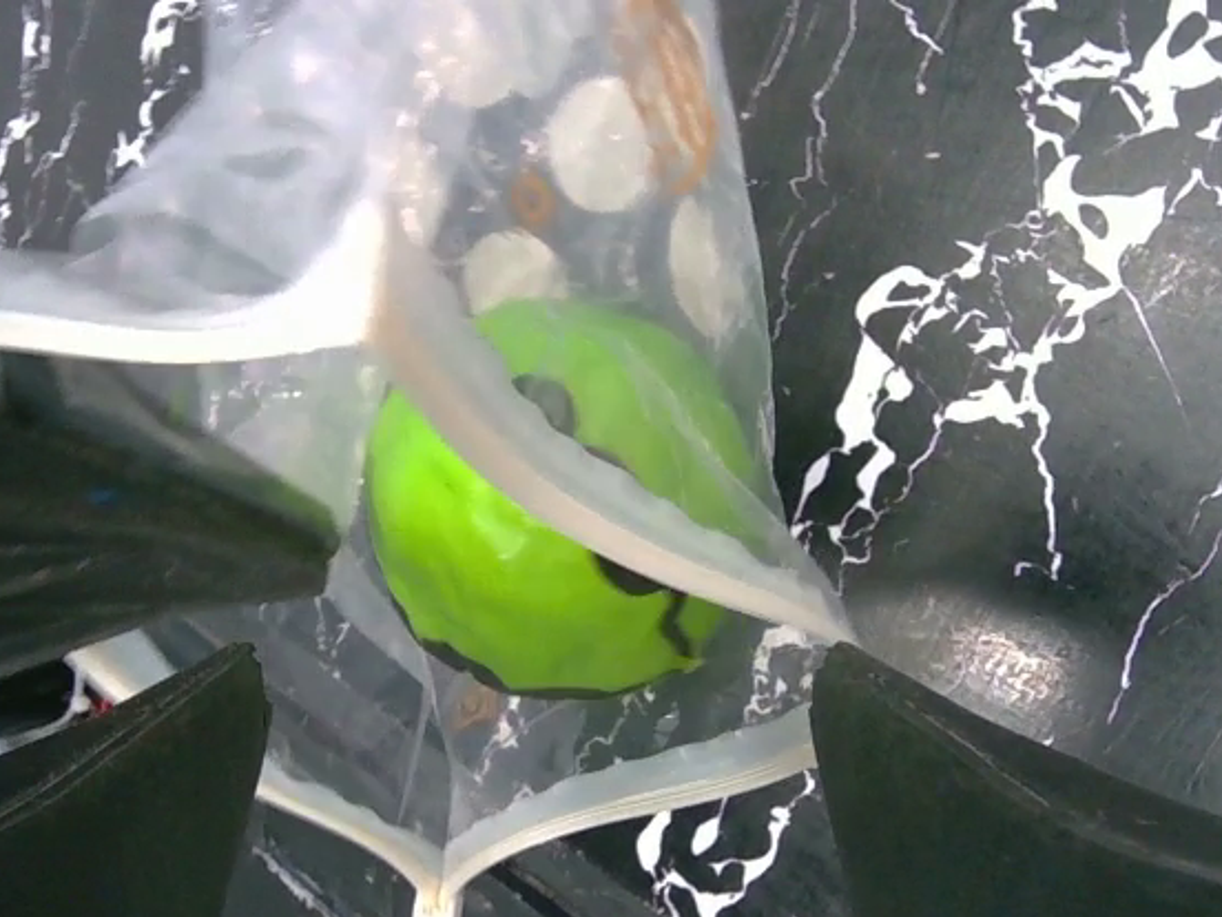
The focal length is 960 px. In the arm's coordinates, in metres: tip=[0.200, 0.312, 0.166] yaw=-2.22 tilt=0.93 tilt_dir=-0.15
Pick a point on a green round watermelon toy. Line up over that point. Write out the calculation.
Green round watermelon toy: at (543, 619)
Going straight down, the gripper lands at: (648, 624)
Offset right in the image: about -0.015 m
Offset up in the image: about 0.002 m
Image right, in the arm's axes = (cos(yaw), sin(yaw)) = (cos(-2.22), sin(-2.22)) = (-0.605, -0.797)
Image up, in the arm's axes = (-sin(yaw), cos(yaw)) = (0.797, -0.605)
Move = offset right * image right + offset up * image up = -0.015 * (-0.605, -0.797) + 0.002 * (0.797, -0.605) = (0.011, 0.011) m
Target = tip + move = (0.200, 0.312) + (0.011, 0.011) = (0.211, 0.323) m
Length of the move = sqrt(0.011^2 + 0.011^2) = 0.016 m
Already lined up (within 0.02 m)? 0.016 < 0.02, so yes
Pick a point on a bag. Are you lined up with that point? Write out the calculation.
Bag: at (315, 326)
Going straight down, the gripper lands at: (648, 624)
Offset right in the image: about 0.006 m, ignoring height (the point only appears left of the landing spot because of the viewpoint)
Offset up in the image: about 0.046 m
Image right, in the arm's axes = (cos(yaw), sin(yaw)) = (cos(-2.22), sin(-2.22)) = (-0.605, -0.797)
Image up, in the arm's axes = (-sin(yaw), cos(yaw)) = (0.797, -0.605)
Move = offset right * image right + offset up * image up = 0.006 * (-0.605, -0.797) + 0.046 * (0.797, -0.605) = (0.033, -0.033) m
Target = tip + move = (0.200, 0.312) + (0.033, -0.033) = (0.233, 0.279) m
Length of the move = sqrt(0.033^2 + (-0.033)^2) = 0.047 m
Lined up (within 0.02 m)? 0.047 >= 0.02, so no
